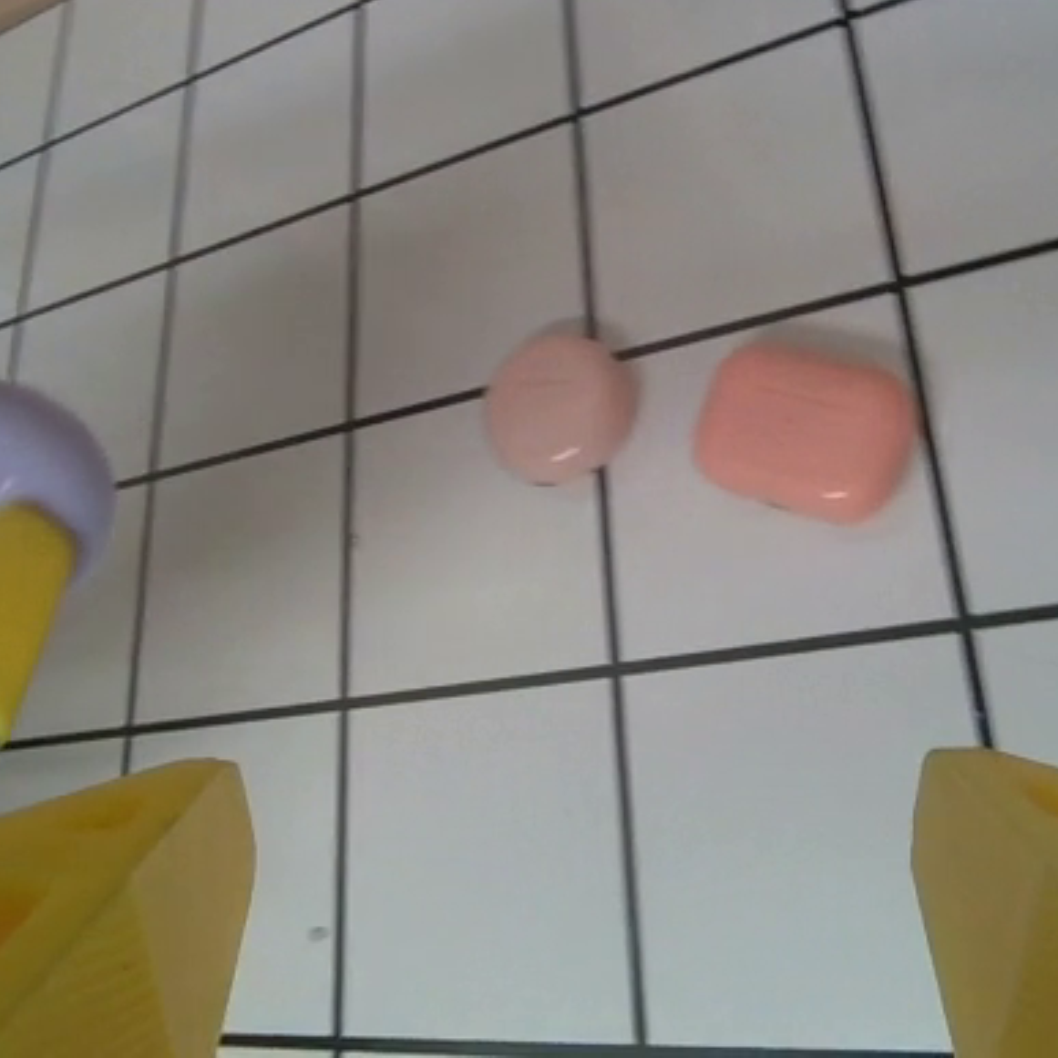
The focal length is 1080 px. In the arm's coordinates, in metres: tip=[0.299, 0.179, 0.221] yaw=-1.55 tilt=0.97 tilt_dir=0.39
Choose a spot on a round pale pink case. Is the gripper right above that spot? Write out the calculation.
Round pale pink case: pixel (561, 403)
Spot straight below the gripper: (978, 855)
Gap right in the image ≈ -0.098 m
Gap up in the image ≈ 0.133 m
Image right, in the arm's axes = (cos(yaw), sin(yaw)) = (cos(-1.55), sin(-1.55)) = (0.021, -1.000)
Image up, in the arm's axes = (-sin(yaw), cos(yaw)) = (1.000, 0.021)
Move = gap right × image right + gap up × image up = -0.098 × (0.021, -1.000) + 0.133 × (1.000, 0.021) = (0.131, 0.101) m
Goal = tip + move = (0.299, 0.179) + (0.131, 0.101) = (0.430, 0.280) m
Distance to move = √(0.131² + 0.101²) = 0.165 m
Lined up (within 0.02 m)? 0.165 ≥ 0.02, so no
